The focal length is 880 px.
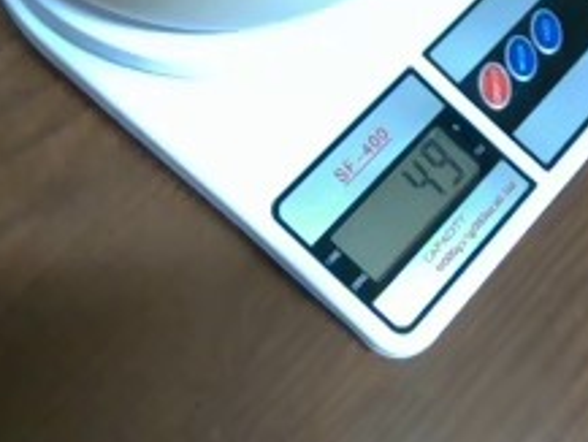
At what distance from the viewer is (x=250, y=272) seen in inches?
10.84

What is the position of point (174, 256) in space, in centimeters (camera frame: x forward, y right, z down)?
(27.6, -3.6, 1.1)

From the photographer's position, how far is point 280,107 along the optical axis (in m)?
0.270

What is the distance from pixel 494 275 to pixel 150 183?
113 millimetres

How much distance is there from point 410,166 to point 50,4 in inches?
4.51

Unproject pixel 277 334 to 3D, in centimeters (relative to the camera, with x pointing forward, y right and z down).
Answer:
(26.9, -0.4, 3.5)

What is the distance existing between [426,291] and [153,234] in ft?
0.283

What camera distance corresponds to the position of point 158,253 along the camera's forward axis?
0.906ft

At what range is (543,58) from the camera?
0.287 m

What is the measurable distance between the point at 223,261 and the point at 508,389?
96 mm

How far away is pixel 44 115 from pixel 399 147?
11.4 cm

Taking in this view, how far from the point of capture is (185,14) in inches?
9.13

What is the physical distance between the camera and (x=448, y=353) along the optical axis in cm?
26.9

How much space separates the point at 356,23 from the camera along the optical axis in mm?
281

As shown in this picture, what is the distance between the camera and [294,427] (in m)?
0.259

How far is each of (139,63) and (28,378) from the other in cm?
9.7

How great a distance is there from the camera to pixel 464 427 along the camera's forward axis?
261 mm

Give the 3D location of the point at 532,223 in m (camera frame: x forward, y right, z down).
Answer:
(0.285, 0.079, 0.001)
